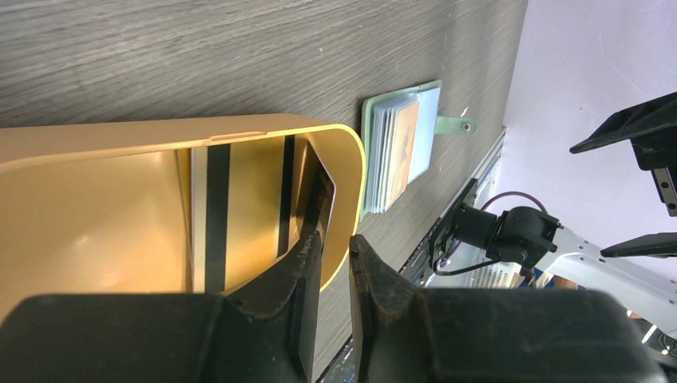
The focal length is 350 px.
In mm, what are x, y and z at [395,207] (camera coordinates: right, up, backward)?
(63, -15, -378)

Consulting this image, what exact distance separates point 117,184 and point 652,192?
89.0cm

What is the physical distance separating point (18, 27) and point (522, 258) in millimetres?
568

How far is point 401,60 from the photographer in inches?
11.54

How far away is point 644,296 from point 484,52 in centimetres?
39.3

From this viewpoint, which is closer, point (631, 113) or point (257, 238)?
point (257, 238)

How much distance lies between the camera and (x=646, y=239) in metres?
0.29

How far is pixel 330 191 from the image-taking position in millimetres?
191

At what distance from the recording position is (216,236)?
17.8 cm

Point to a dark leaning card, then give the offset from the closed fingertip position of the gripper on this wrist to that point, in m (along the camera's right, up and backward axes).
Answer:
[321, 195], offset (-0.007, 0.017, -0.049)

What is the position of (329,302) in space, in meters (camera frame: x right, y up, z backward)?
(-0.008, -0.099, -0.317)

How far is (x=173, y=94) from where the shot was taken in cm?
14.3

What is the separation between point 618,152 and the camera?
675 mm

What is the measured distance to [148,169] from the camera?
140 mm

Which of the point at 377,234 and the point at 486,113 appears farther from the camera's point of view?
the point at 486,113

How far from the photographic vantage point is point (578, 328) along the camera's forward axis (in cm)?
3.1

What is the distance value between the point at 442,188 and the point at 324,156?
0.35 m

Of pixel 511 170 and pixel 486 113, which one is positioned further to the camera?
pixel 511 170
